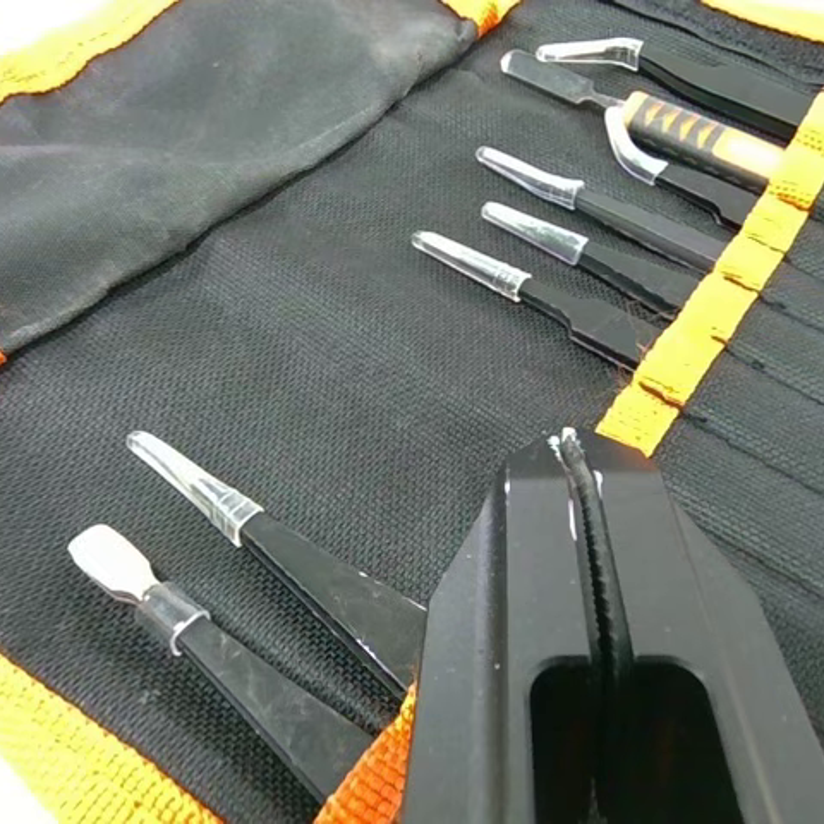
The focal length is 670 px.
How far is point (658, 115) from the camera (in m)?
0.152
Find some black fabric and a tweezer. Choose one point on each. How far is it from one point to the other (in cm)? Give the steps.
Black fabric: pixel (107, 170), depth ~ 12.5 cm
Tweezer: pixel (740, 93), depth ~ 15.3 cm
Gap across the image ~ 13.3 cm
Depth gap = 15.3 - 12.5 = 2.8 cm
Straight-line distance = sqrt(gap across the image**2 + depth gap**2) = sqrt(13.3**2 + 2.8**2) = 13.6 cm
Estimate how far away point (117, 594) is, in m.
0.093
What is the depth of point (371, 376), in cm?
11.4
